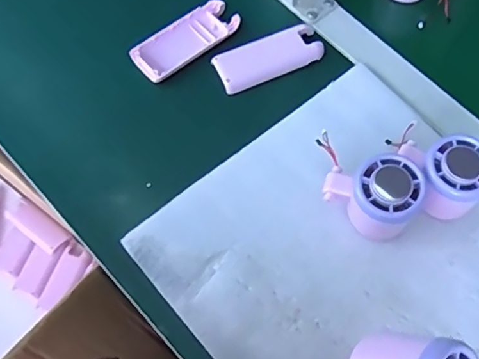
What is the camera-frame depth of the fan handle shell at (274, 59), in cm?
48.8
